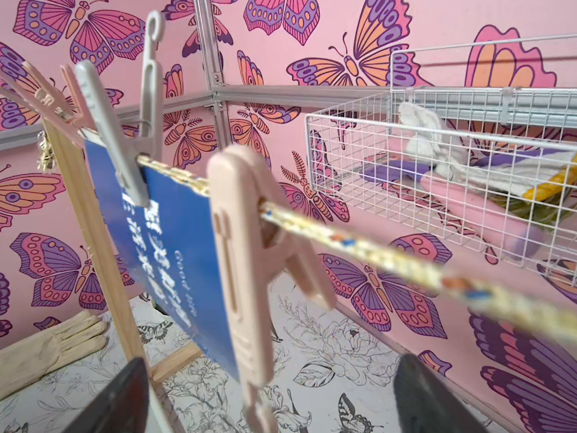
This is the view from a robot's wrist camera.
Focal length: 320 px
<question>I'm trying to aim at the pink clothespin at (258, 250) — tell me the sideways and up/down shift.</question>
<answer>left by 0.4 cm, up by 4.4 cm</answer>
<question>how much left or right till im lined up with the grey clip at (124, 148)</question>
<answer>left by 6.1 cm</answer>
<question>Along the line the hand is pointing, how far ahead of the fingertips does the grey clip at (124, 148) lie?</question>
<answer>about 6.3 cm</answer>
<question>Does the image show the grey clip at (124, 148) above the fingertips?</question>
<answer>yes</answer>
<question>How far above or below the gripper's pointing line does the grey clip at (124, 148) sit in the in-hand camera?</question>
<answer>up by 4.4 cm</answer>
